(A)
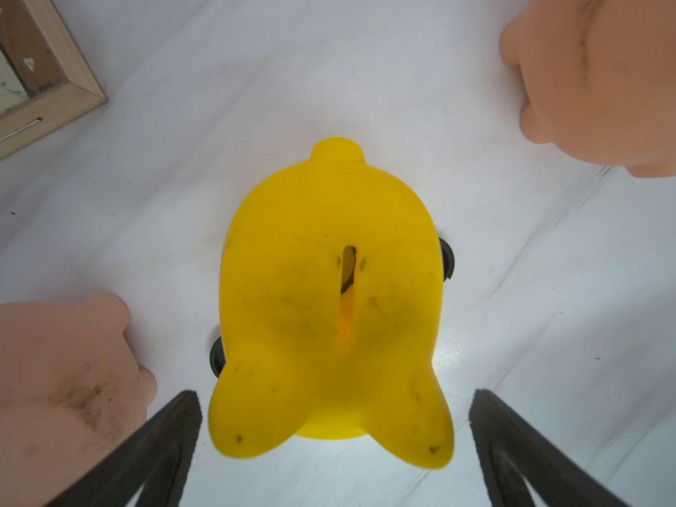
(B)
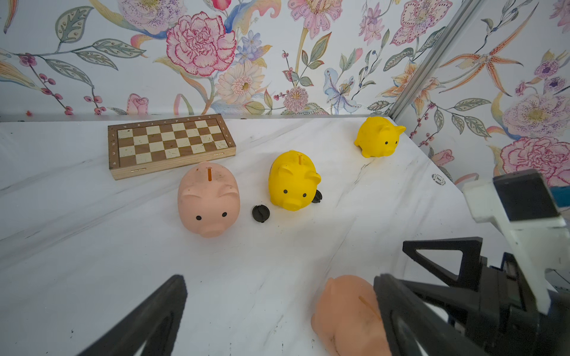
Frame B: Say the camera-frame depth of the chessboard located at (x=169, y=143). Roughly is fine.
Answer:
43cm or so.
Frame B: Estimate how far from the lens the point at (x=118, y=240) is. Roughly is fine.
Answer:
Approximately 32cm.
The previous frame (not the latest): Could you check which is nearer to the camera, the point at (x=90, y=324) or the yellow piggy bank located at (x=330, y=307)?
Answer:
The yellow piggy bank located at (x=330, y=307) is closer to the camera.
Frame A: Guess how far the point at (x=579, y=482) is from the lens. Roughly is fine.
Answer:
6cm from the camera.
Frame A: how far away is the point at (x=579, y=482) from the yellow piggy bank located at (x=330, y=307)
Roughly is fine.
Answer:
About 7cm apart.
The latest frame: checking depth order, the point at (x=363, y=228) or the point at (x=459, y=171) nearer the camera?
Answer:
Going with the point at (x=363, y=228).
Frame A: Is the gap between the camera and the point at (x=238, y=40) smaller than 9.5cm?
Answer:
No.
